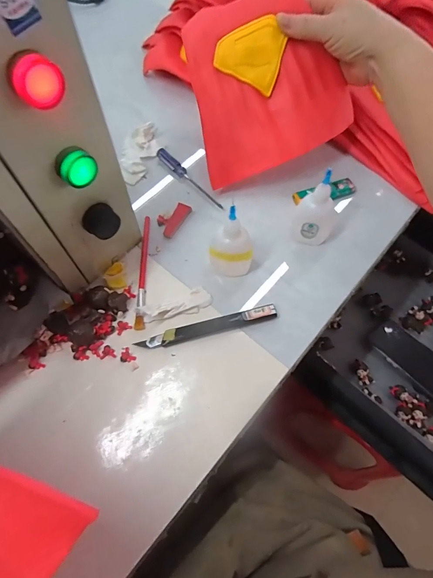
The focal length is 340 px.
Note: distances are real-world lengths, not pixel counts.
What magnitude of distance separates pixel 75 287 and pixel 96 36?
46.3 centimetres

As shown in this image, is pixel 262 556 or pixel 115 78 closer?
pixel 262 556

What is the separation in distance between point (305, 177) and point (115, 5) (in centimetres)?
49.0

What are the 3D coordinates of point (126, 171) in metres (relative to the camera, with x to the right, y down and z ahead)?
(-0.118, -0.154, 0.448)

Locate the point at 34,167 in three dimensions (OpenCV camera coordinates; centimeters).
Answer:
(-13.2, -8.9, 24.8)

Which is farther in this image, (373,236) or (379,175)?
(379,175)

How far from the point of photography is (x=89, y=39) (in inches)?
21.82

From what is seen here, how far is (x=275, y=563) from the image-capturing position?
1.178 ft

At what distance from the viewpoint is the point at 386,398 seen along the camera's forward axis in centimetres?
59.9

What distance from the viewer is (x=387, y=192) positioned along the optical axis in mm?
436

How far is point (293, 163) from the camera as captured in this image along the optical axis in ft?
1.447

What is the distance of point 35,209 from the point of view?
0.267 metres

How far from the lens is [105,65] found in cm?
54.0

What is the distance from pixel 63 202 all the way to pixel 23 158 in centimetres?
5.2

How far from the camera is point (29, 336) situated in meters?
0.342

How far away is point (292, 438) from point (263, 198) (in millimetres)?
682

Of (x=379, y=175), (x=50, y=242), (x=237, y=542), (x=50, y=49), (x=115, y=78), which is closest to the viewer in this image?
(x=50, y=49)

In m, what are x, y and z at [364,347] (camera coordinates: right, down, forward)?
(0.281, 0.111, 0.648)

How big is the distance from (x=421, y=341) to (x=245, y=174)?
0.484 meters

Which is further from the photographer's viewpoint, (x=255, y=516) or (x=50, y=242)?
(x=255, y=516)

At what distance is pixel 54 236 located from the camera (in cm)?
29.8

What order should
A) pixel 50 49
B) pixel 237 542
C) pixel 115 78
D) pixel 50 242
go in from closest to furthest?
pixel 50 49 → pixel 50 242 → pixel 237 542 → pixel 115 78

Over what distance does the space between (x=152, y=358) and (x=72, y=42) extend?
0.850 feet
